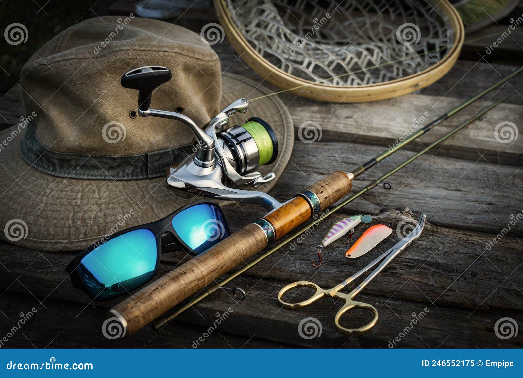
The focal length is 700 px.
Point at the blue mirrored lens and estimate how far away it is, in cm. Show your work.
Location: (120, 264)
Edges: (85, 284), (155, 242)
Size in the image = sqrt((155 - 85)^2 + (284 - 242)^2) = 82 px
Physical size ≈ 5.9 cm
Depth = focal length * physical size / size in the image = 700 * 5.9 / 82 = 50.4 cm
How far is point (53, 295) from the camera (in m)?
0.537
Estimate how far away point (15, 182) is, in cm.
58.0
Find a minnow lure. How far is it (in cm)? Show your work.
Location: (341, 231)
Edges: (312, 260), (363, 214)
Size in the image = sqrt((363 - 312)^2 + (260 - 214)^2) = 69 px
Physical size ≈ 5.6 cm
Depth = focal length * physical size / size in the image = 700 * 5.6 / 69 = 56.8 cm
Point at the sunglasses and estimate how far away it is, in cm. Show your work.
Location: (145, 250)
Edges: (73, 283), (222, 214)
Size in the image = sqrt((222 - 73)^2 + (283 - 214)^2) = 164 px
Physical size ≈ 12.1 cm
Depth = focal length * physical size / size in the image = 700 * 12.1 / 164 = 51.6 cm
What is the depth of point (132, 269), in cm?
51.2
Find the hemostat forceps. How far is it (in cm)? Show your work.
Location: (358, 289)
Edges: (291, 309), (424, 225)
Size in the image = sqrt((424 - 291)^2 + (309 - 225)^2) = 157 px
Physical size ≈ 11.6 cm
Depth = focal length * physical size / size in the image = 700 * 11.6 / 157 = 51.7 cm
